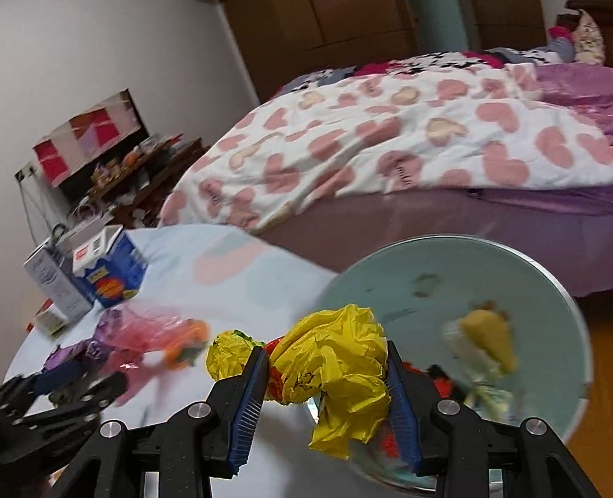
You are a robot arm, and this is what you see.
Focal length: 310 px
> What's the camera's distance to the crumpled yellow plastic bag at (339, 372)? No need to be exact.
4 inches
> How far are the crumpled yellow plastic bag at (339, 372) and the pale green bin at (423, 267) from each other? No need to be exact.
9 inches
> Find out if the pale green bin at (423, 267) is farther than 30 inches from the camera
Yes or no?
no
